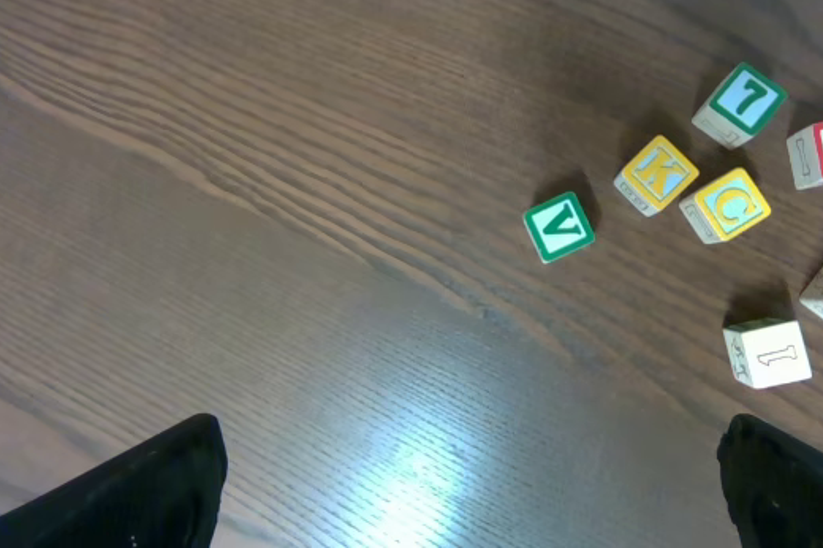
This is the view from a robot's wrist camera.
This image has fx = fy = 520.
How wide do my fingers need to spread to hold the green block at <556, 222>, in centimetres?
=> About 3.1cm
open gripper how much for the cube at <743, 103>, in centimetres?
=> About 3.1cm
